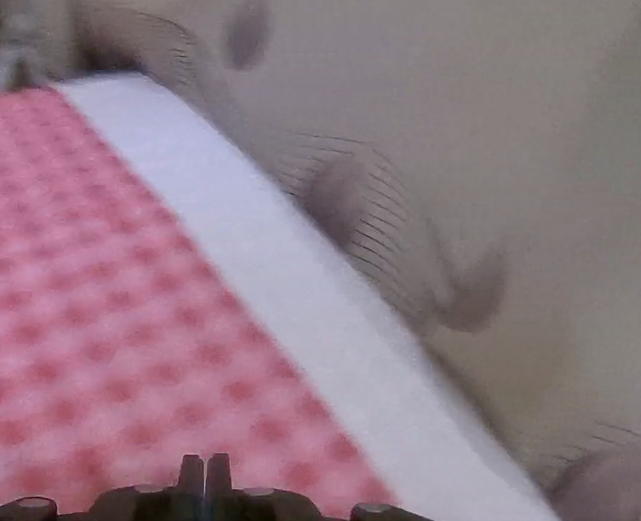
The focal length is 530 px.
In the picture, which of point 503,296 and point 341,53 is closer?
point 503,296

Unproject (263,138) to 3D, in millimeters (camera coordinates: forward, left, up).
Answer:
(379, 39, 89)

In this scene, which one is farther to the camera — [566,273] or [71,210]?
[71,210]

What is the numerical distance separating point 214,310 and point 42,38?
0.385 m

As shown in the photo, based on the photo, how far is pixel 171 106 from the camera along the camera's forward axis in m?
0.479

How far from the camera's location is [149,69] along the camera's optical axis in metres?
0.438

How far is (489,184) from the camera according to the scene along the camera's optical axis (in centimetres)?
24.5

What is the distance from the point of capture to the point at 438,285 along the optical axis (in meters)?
0.285

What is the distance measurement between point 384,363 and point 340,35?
0.193 meters

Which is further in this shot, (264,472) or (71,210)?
(71,210)

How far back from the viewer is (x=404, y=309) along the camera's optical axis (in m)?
0.310

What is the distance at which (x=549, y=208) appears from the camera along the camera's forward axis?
22.2 centimetres

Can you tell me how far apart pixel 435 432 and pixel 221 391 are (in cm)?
12.3

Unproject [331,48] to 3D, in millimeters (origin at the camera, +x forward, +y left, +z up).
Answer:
(299, -11, 126)

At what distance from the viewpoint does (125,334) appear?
27.6cm

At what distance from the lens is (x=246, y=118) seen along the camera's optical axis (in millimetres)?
385

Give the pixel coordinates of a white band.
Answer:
[278, 207]

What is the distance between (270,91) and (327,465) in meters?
0.246
